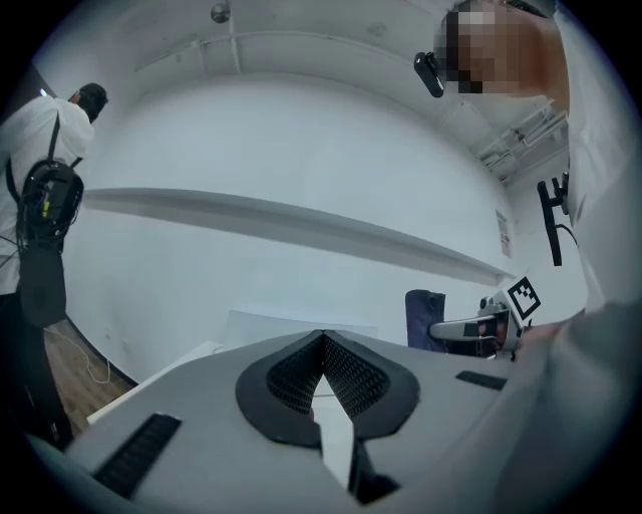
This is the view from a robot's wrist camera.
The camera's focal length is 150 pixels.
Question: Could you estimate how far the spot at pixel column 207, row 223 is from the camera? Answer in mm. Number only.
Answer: 805

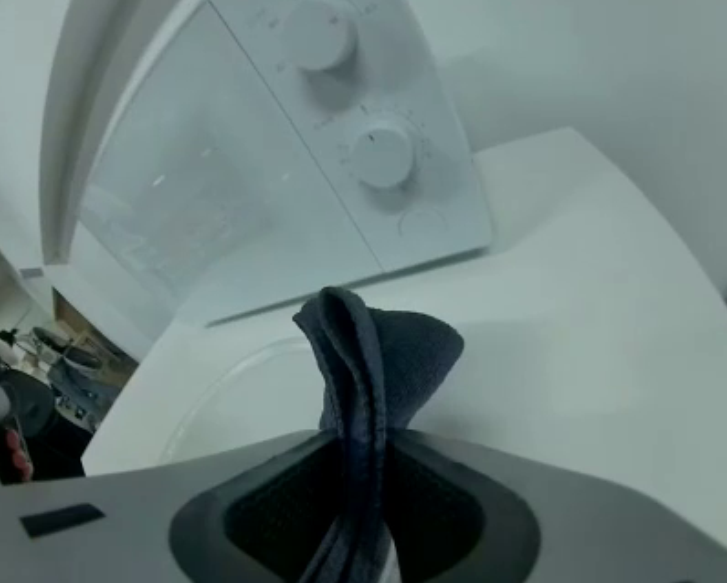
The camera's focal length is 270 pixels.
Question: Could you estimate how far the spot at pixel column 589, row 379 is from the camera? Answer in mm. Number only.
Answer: 124

